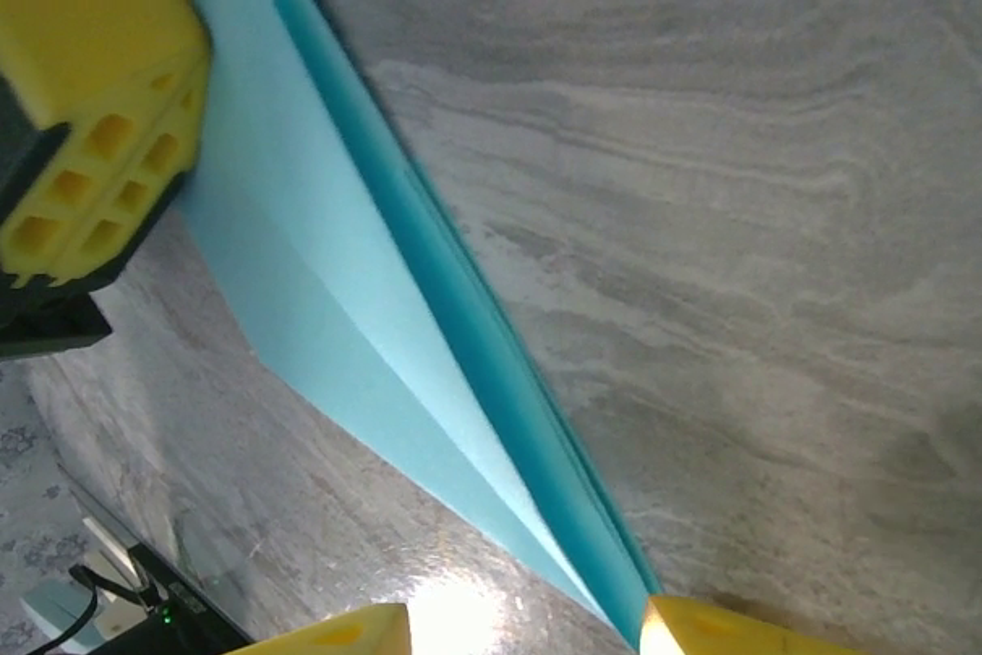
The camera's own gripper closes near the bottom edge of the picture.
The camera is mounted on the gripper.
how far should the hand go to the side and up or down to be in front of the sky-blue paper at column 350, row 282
3.5 cm left, 3.7 cm up
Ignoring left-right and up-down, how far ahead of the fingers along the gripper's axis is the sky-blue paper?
Approx. 5.6 cm
